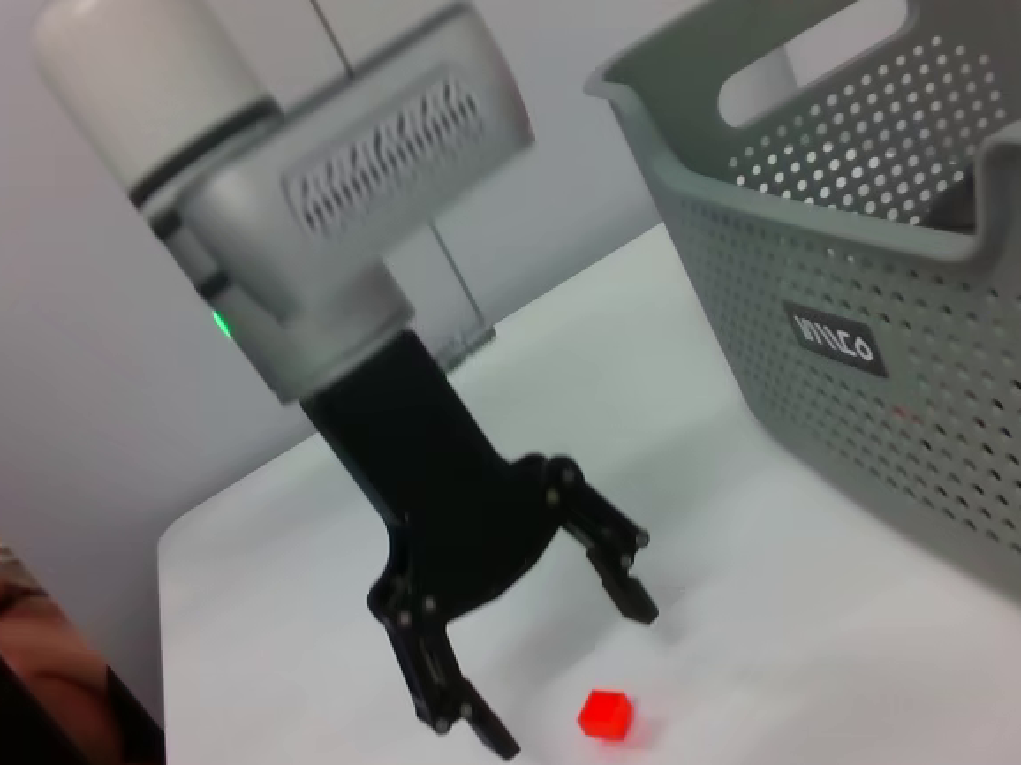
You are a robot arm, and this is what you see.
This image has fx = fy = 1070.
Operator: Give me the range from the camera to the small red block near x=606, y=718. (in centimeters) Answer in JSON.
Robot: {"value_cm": 41.5}
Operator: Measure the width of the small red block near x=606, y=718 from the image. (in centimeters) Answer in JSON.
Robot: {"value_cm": 1.9}
